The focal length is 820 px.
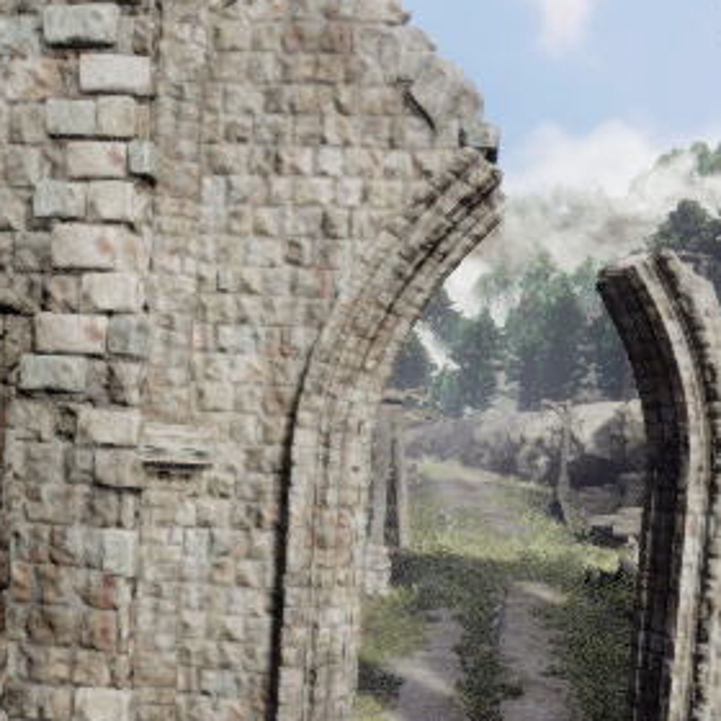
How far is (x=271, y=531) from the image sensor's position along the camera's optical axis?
8458 mm

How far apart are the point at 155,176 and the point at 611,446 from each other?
36.7 metres

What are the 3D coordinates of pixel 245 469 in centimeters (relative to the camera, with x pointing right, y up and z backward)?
(-116, -118, -859)

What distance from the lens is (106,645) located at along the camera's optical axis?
8184 mm

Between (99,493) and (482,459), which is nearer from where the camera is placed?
(99,493)

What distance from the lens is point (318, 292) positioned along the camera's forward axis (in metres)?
8.70

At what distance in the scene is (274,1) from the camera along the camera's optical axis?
9.19 meters

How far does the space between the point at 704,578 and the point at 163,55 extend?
7.36 metres

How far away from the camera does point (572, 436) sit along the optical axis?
44.1m

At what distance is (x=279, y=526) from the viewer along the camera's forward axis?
8447mm

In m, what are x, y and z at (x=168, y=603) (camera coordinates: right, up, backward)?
(-1.98, -2.55, -8.39)

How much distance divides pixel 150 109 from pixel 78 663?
555 centimetres

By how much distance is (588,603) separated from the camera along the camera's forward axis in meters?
19.4

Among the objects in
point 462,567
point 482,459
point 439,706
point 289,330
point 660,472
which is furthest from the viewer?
point 482,459

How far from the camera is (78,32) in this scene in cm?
899

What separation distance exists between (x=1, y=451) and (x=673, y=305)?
6730 millimetres

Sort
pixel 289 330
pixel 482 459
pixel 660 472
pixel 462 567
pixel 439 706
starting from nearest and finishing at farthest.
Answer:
pixel 660 472 → pixel 289 330 → pixel 439 706 → pixel 462 567 → pixel 482 459

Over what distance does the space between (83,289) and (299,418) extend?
246cm

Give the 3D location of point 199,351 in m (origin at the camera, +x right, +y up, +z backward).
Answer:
(-1.63, 0.02, -8.85)

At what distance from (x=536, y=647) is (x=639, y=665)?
342 inches

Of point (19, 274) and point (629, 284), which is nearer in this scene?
point (629, 284)

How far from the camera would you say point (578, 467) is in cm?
4282
